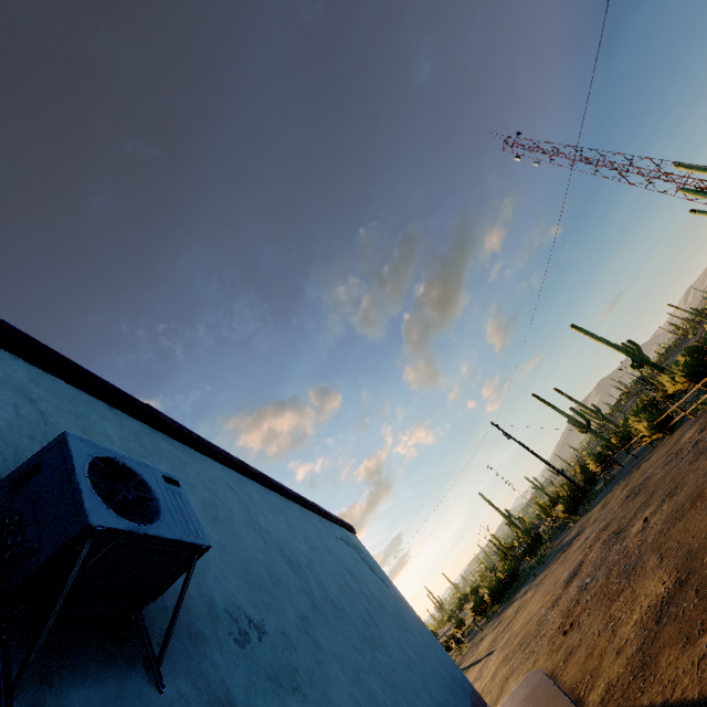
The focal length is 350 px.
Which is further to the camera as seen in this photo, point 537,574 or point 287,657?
point 537,574

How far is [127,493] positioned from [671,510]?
1032 centimetres

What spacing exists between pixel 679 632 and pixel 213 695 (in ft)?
18.1

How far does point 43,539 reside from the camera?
132cm

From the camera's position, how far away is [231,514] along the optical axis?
371 centimetres

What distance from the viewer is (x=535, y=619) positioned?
1194 centimetres

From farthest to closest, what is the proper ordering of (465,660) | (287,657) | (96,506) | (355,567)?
1. (465,660)
2. (355,567)
3. (287,657)
4. (96,506)

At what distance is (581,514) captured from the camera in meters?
24.5

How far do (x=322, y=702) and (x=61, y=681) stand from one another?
1.98 metres

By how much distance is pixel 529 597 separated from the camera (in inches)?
681

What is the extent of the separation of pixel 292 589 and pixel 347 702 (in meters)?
1.02

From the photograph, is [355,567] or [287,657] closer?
[287,657]

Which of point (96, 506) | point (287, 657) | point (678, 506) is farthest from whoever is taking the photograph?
point (678, 506)

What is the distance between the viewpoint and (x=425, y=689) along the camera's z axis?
15.5 ft

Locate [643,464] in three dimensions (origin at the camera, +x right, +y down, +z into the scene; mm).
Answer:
(15099, 5781, 18406)

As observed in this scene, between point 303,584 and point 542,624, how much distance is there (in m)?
10.7

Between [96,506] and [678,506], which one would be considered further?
[678,506]

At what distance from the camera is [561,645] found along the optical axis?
7.75 meters

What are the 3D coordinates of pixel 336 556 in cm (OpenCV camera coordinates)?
(-30, 355, 619)

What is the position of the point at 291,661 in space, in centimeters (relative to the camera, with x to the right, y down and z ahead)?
(-46, 225, 258)

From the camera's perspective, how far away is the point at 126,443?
117 inches

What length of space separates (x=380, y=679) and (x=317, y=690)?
61.8 inches

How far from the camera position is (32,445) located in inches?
80.2
